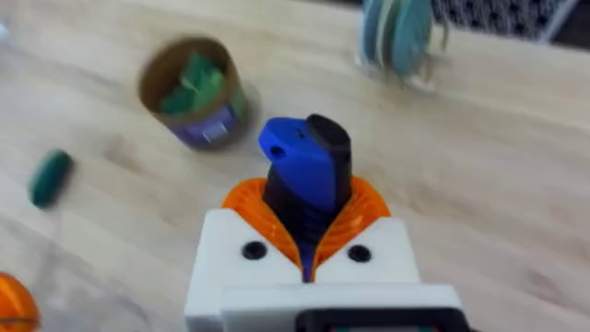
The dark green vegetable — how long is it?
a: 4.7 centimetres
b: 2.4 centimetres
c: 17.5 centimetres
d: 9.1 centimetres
d

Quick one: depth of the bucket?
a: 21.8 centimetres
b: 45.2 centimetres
b

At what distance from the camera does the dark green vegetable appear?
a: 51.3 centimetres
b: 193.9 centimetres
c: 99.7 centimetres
a

